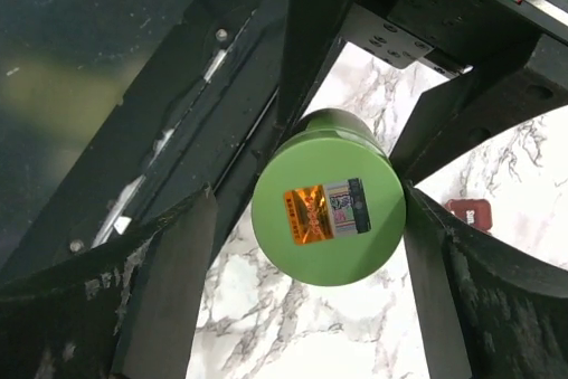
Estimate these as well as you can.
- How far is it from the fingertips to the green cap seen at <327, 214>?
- approx. 0.6 inches
